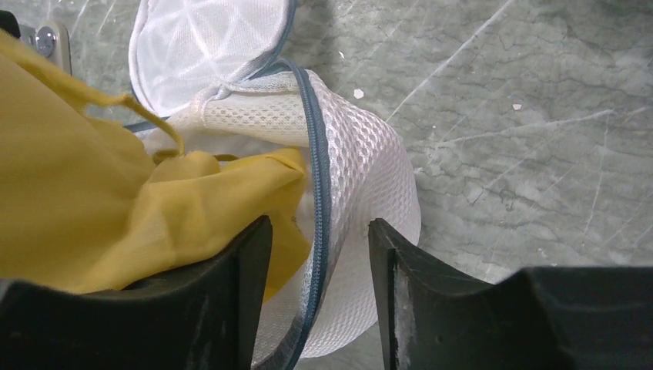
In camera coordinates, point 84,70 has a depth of three hundred sixteen millimetres.
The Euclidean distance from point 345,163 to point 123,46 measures two hundred eighty-six millimetres.
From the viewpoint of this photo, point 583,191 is one hundred eighty-eight millimetres away.
